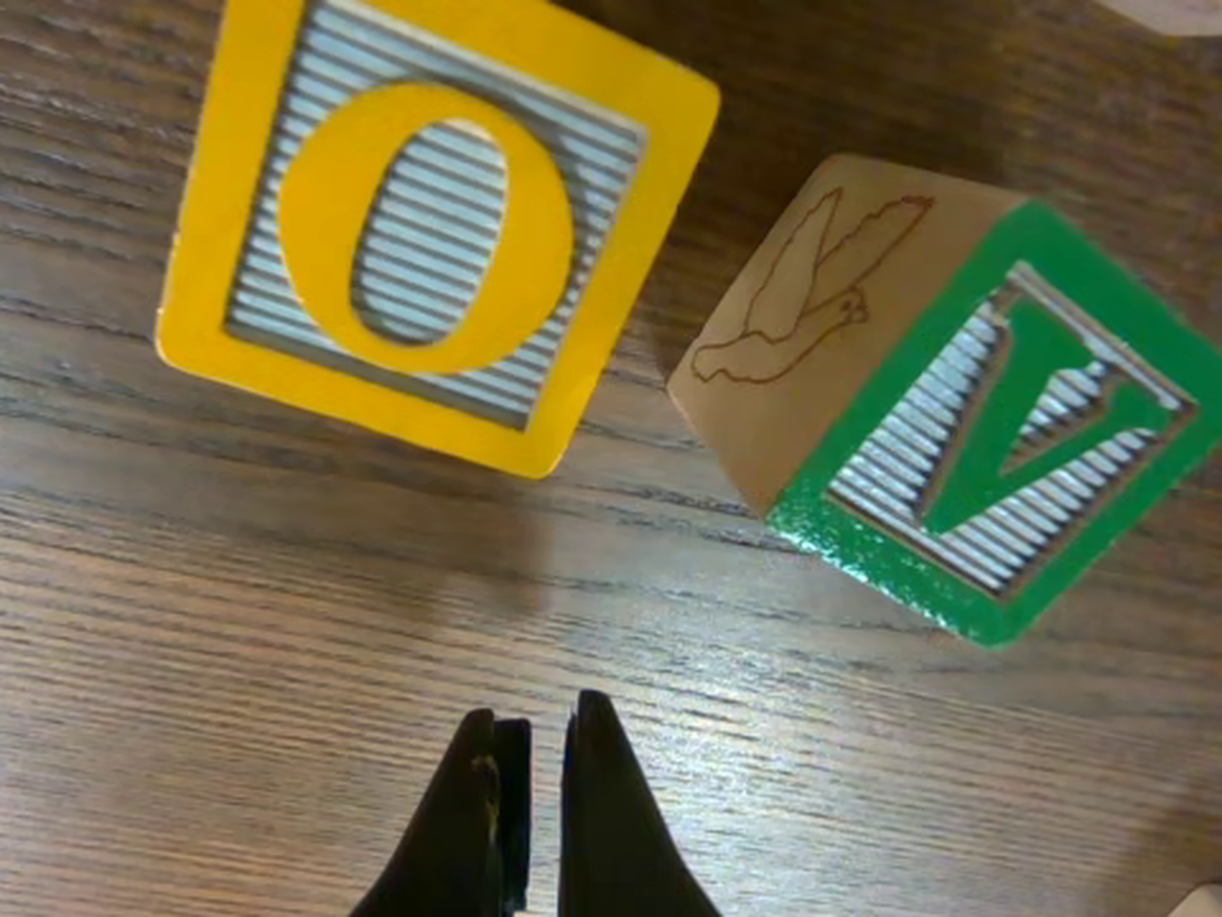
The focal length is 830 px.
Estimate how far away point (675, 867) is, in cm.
6.2
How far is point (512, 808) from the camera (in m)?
0.09
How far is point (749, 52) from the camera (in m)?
0.08
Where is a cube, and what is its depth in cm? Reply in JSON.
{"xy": [953, 398], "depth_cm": 6.3}
